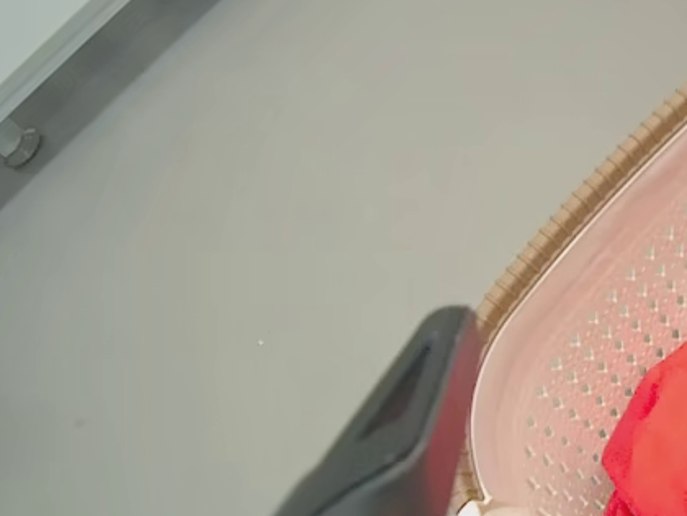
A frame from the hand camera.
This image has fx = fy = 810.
Input: 6 inches: is the spot at pixel 417,428 farther than that from the camera?
Output: No
Input: 30 inches: is the spot at pixel 561,411 farther than that from the camera?
Output: No
Input: 60 inches: is the spot at pixel 233,112 farther than that from the camera?
Output: No
Input: 15 inches: is the spot at pixel 542,71 farther than that from the camera?
Output: Yes
